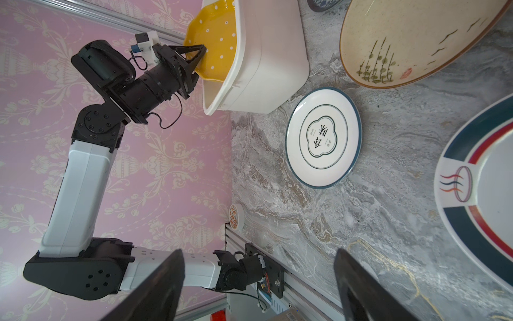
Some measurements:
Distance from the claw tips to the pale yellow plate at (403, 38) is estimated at 315 mm.
